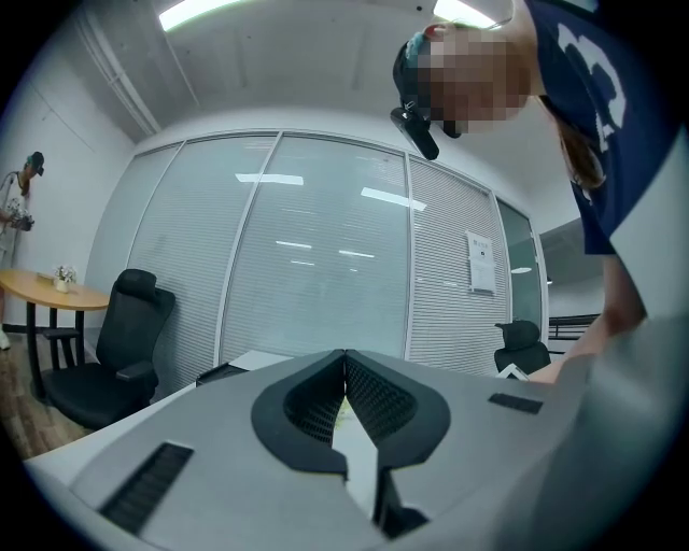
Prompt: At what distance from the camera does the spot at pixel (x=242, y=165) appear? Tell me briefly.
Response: Looks like 97.1 cm.

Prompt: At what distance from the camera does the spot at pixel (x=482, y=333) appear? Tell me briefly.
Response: Looks like 97.7 cm.

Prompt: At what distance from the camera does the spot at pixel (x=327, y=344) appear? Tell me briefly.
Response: Looks like 84.8 cm.

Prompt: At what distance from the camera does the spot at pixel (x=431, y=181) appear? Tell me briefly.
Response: Looks like 116.5 cm.

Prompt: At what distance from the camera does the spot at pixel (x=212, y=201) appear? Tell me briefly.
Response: Looks like 89.2 cm.

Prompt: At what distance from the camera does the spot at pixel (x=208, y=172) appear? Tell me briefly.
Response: Looks like 92.5 cm.

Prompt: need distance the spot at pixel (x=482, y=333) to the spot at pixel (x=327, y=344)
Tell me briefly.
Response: About 115.6 cm apart.

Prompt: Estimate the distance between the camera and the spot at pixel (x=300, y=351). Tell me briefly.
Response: It's roughly 82.3 cm from the lens.

